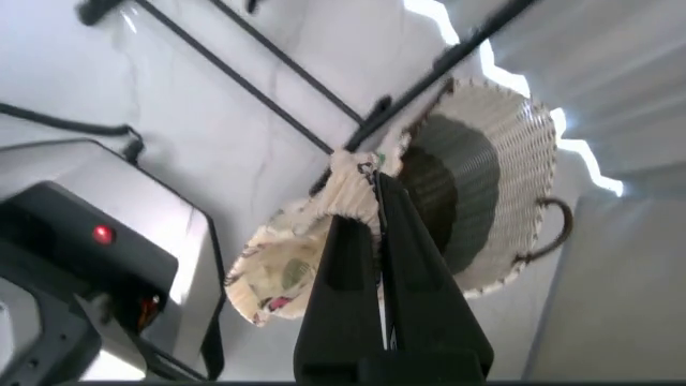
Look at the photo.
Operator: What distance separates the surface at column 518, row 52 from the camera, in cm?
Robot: Maybe 105.0 centimetres.
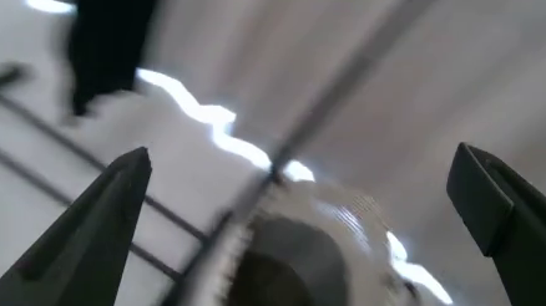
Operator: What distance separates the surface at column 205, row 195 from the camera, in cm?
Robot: Maybe 119.0 centimetres.
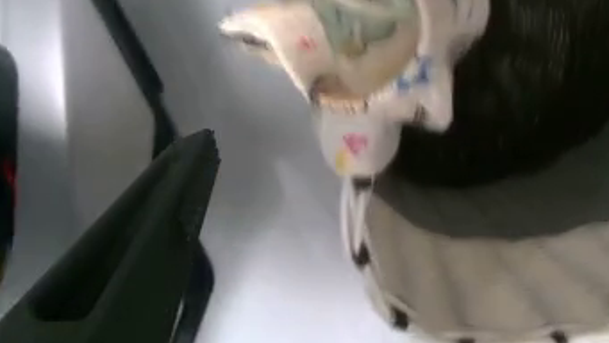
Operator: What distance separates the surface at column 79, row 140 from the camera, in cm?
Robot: Maybe 42.1 centimetres.
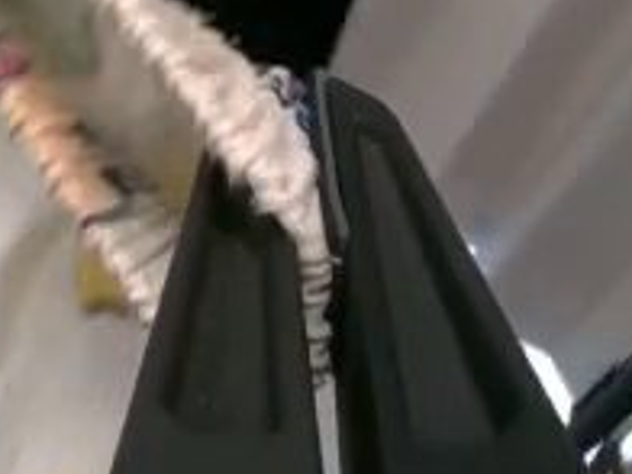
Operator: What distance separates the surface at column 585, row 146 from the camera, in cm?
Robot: Maybe 129.2 centimetres.
